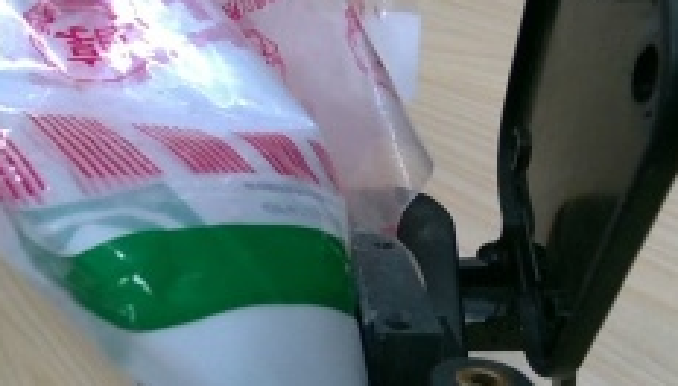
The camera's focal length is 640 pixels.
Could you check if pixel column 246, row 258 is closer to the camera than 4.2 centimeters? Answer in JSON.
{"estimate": false}
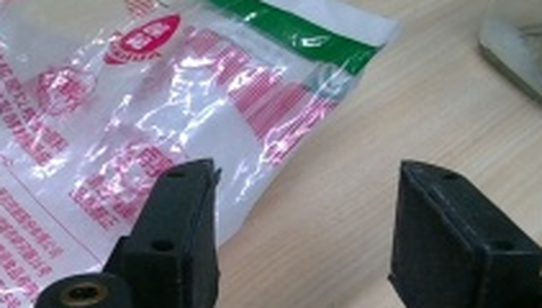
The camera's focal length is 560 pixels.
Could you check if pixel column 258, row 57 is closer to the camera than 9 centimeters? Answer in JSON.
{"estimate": false}
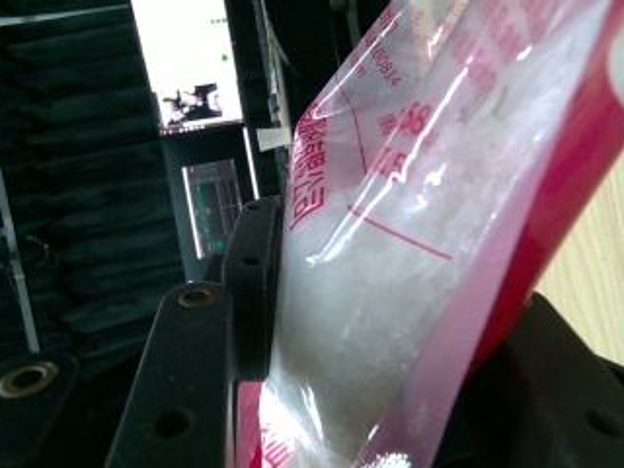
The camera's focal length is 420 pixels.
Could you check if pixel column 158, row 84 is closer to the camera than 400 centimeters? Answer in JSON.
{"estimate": true}
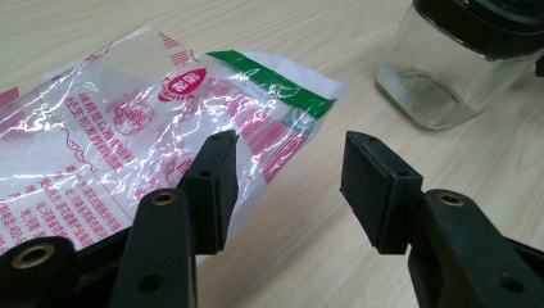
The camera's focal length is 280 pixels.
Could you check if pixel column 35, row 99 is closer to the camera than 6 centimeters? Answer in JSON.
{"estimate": false}
